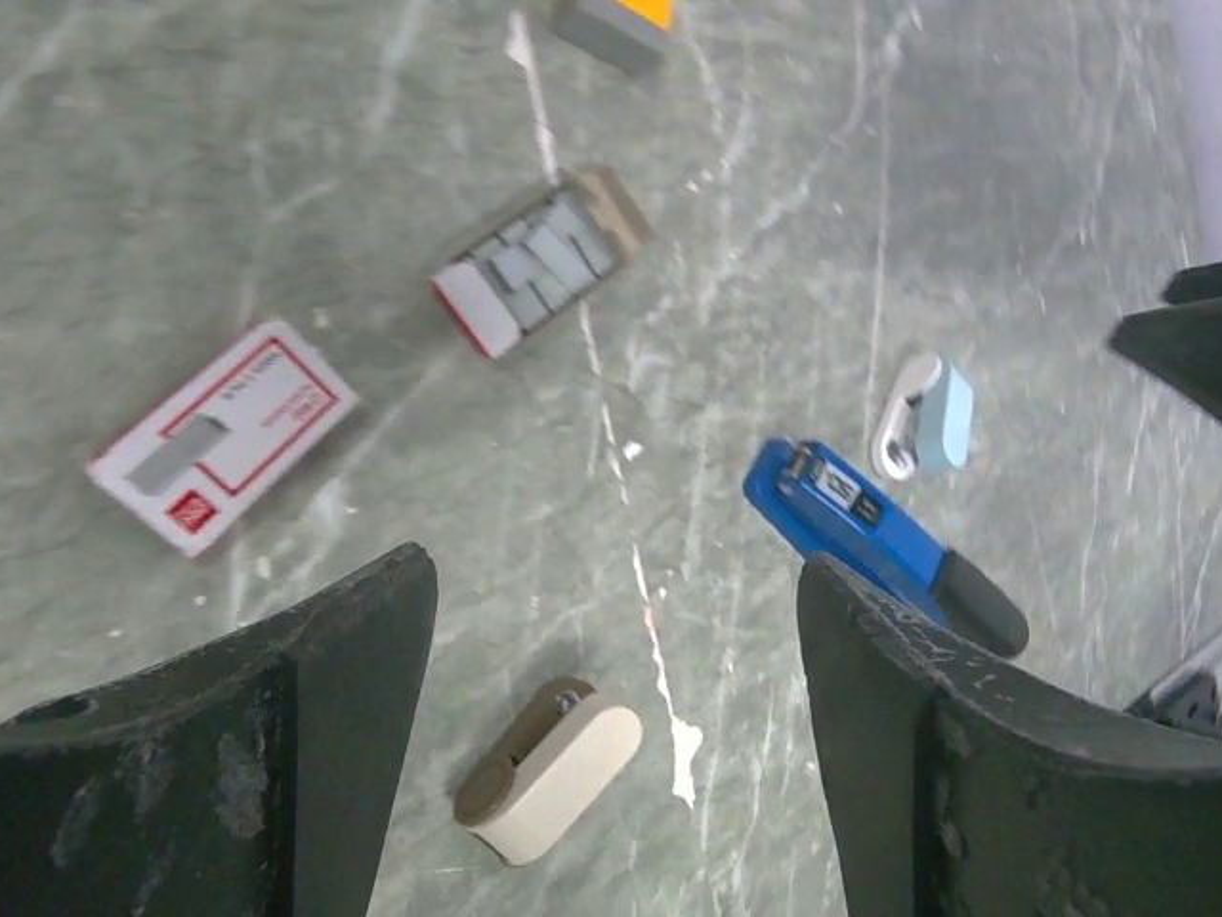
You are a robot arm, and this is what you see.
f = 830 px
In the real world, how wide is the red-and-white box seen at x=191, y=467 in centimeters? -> 3.6cm
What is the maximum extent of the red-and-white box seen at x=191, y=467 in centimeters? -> 6.8cm
